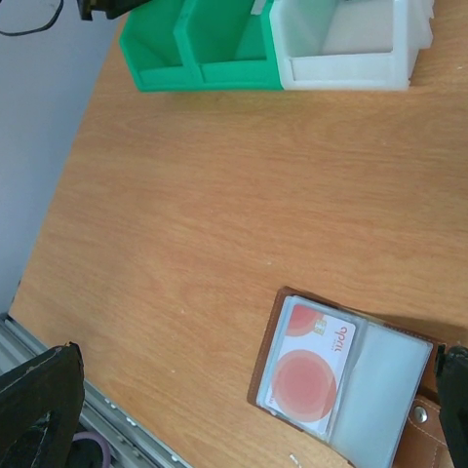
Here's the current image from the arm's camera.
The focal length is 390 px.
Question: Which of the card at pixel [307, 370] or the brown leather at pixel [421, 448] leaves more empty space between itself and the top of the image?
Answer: the brown leather

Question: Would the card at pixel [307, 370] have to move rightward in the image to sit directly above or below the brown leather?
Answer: yes

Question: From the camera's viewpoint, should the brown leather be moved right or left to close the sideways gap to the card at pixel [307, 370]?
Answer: left

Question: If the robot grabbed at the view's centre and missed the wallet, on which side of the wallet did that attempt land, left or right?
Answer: left

